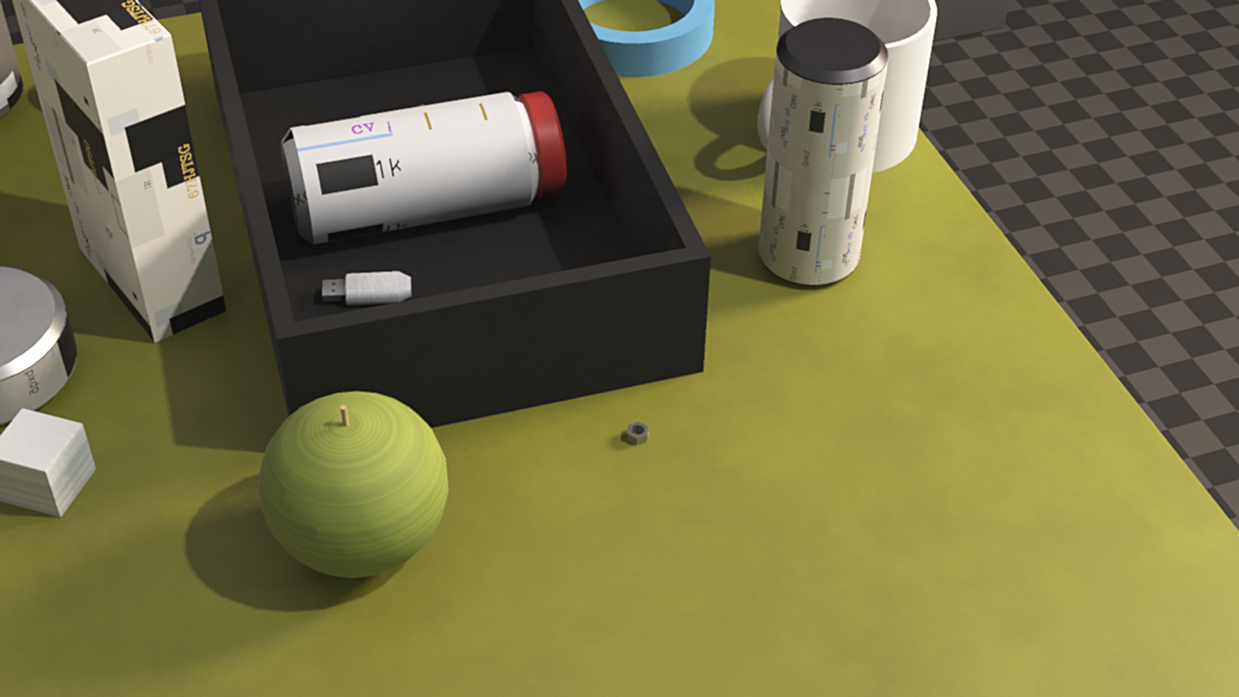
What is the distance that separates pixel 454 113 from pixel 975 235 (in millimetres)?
285

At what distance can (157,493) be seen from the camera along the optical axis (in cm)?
78.0

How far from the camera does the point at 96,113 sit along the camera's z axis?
29.79 inches

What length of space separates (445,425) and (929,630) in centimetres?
24.5

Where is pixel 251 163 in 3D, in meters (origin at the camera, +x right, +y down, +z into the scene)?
(-0.180, -0.090, 0.835)

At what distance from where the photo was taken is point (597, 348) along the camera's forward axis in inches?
31.81

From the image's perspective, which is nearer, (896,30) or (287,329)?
(287,329)

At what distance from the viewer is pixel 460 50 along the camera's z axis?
3.356ft

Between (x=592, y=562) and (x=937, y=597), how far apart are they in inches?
5.93

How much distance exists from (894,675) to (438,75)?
0.478 metres

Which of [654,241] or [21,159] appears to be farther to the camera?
[21,159]

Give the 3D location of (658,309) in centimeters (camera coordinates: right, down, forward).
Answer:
(1.8, -1.8, 80.2)

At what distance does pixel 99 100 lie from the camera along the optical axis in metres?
0.749

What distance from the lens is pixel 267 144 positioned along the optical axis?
3.162 ft

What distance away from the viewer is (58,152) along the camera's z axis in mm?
848

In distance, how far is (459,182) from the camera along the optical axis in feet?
2.885

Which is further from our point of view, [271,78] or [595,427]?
[271,78]

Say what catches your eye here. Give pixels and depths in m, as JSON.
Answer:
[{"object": "box", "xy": [125, 155], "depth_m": 0.775}, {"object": "block", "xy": [44, 462], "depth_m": 0.751}]
